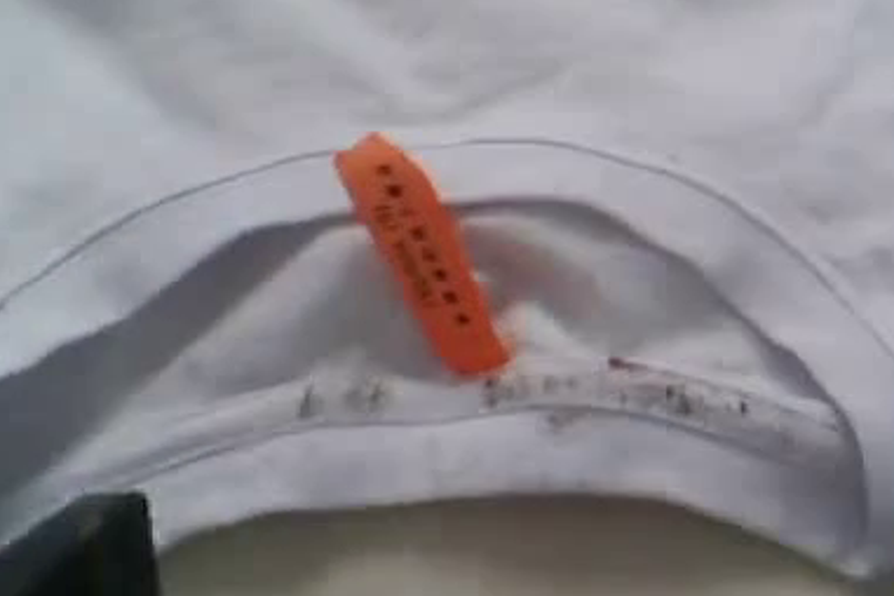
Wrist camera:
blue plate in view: no
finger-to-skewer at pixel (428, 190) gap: not in view
